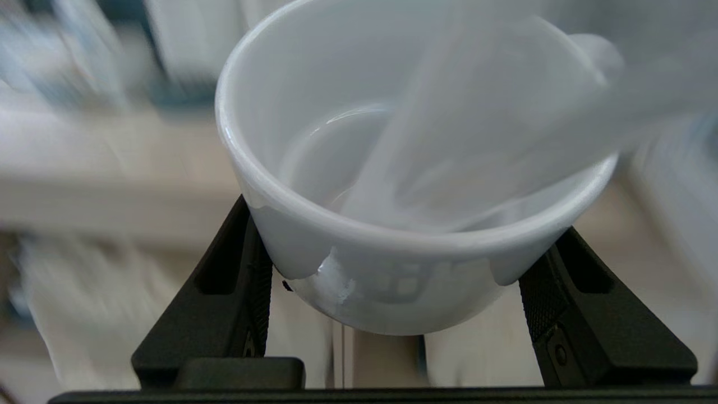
Q: Need the closer of pixel (x=49, y=380) and pixel (x=52, y=180) to the camera.
A: Pixel (x=52, y=180)
Q: Pixel (x=90, y=43) — depth?
A: About 63.2 centimeters
Q: Does the gap between the lens and pixel (x=155, y=30) exceed 100 centimeters? Write 1 for yes and 0 for no.
A: 0
